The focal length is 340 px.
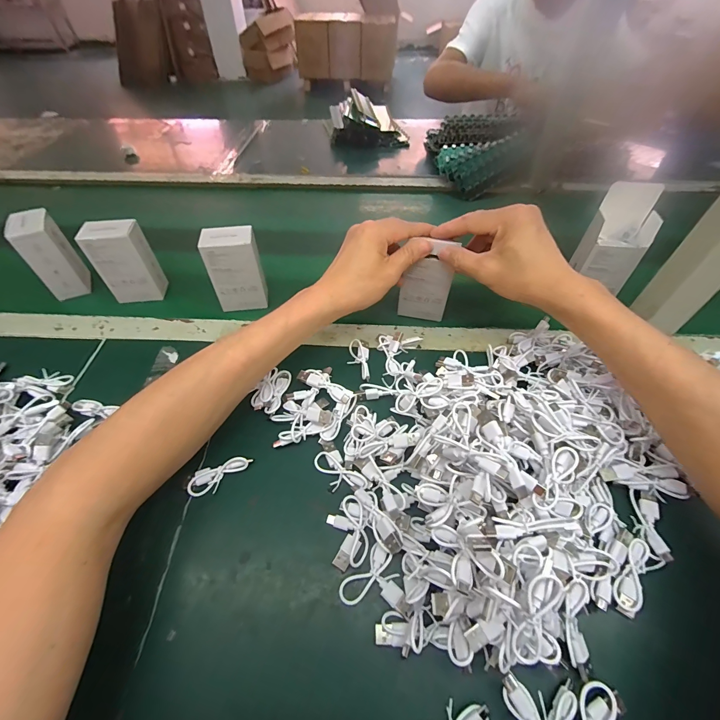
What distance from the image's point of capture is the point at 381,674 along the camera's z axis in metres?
0.245

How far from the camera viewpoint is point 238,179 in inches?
28.98

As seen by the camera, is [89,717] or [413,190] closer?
[89,717]

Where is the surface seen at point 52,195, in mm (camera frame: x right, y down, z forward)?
(-672, -360, 753)

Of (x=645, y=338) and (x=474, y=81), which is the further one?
(x=474, y=81)

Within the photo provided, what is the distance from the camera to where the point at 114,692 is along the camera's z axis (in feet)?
0.777

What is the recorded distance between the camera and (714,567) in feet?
1.007

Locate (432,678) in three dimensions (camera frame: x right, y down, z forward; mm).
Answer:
(50, 223, 241)

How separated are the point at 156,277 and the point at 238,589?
1.378 ft

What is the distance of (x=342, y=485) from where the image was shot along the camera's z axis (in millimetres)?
322

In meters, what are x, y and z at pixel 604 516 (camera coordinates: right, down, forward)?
(0.209, 0.134, 0.295)

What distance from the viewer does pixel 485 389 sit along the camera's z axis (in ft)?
1.163

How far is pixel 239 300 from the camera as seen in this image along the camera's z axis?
478 millimetres

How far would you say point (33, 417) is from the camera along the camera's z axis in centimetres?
35.2

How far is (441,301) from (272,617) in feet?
1.218

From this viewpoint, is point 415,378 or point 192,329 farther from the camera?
point 192,329

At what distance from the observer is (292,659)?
25.2 centimetres

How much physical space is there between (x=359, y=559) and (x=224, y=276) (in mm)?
361

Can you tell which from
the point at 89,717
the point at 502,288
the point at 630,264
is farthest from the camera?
the point at 630,264

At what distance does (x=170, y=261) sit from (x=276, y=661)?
684 millimetres

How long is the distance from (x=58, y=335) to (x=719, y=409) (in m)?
0.679

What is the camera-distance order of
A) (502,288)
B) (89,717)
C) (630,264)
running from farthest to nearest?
(630,264) > (502,288) > (89,717)

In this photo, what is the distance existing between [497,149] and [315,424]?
0.695 m
